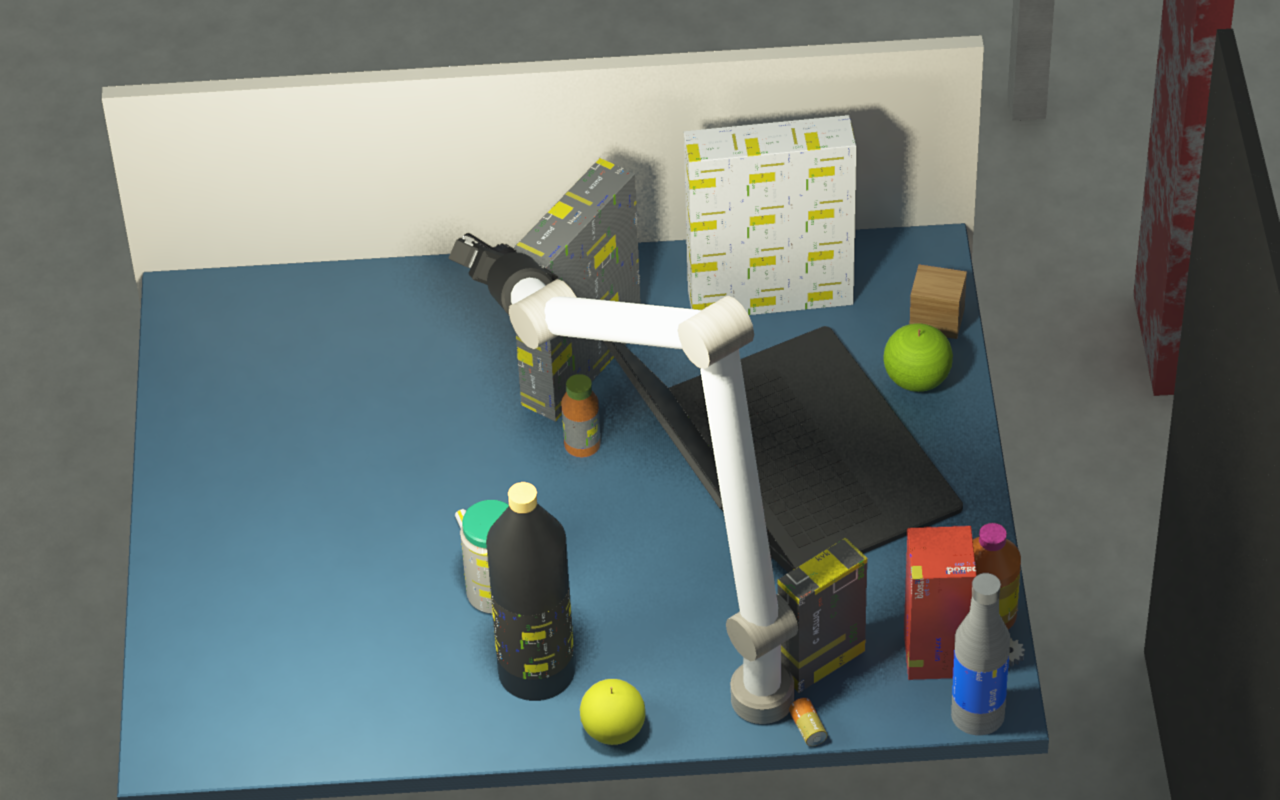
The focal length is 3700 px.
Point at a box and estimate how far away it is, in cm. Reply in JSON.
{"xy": [936, 597], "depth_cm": 409.3}
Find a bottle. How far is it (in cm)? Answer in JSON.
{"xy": [530, 598], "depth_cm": 406.1}
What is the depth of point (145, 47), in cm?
633.2
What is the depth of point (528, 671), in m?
4.158
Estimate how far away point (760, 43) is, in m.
6.295
